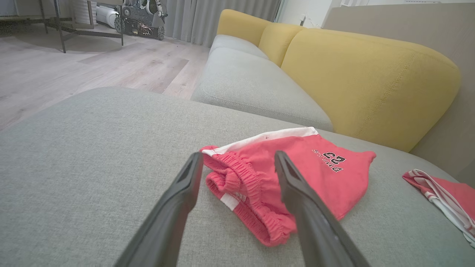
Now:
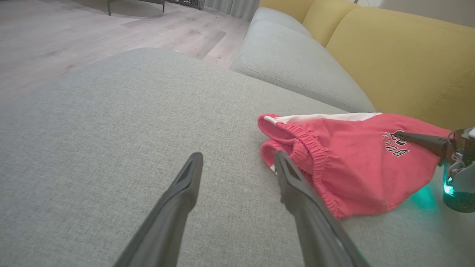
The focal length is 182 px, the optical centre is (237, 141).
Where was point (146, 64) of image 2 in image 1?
[98, 106]
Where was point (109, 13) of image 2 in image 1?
[64, 51]
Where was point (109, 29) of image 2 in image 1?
[64, 67]
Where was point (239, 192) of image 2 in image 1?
[198, 226]
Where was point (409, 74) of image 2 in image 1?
[352, 85]
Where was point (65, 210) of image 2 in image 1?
out of view
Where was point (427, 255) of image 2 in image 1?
[383, 252]
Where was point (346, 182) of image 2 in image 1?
hidden
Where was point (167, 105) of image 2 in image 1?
[120, 148]
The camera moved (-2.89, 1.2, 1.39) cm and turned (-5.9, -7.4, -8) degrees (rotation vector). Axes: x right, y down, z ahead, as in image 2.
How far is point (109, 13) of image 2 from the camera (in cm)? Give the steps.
Same point in image 1: (64, 51)
Lens distortion: too large to triangulate
Estimated depth ≈ 147.3 cm
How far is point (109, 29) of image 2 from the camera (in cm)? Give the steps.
Same point in image 1: (64, 67)
Lens distortion: too large to triangulate
Estimated depth ≈ 127.2 cm
